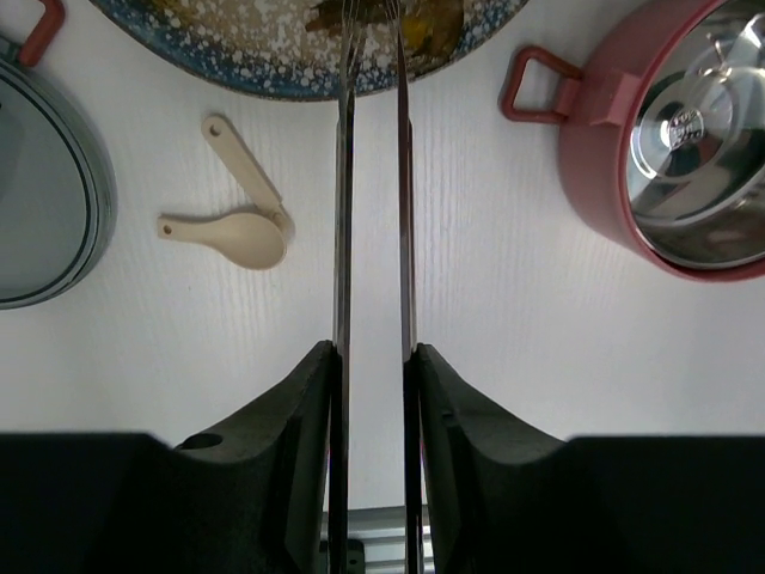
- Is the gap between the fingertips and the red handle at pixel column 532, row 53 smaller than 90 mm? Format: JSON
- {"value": false}
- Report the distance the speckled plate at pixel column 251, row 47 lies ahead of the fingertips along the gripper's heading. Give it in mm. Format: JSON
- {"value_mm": 157}
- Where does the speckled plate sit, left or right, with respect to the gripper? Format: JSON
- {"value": "left"}
